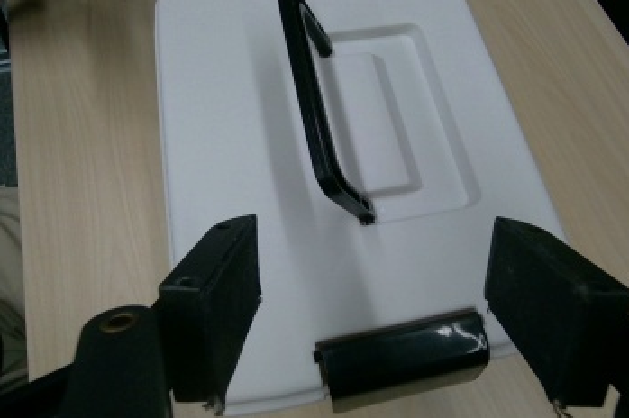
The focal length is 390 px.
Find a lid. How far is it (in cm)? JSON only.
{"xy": [226, 132], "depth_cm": 18.8}
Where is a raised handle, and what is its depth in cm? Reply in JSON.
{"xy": [319, 114], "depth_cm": 14.8}
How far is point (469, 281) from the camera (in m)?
0.17
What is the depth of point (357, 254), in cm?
17.1
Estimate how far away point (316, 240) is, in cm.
17.2
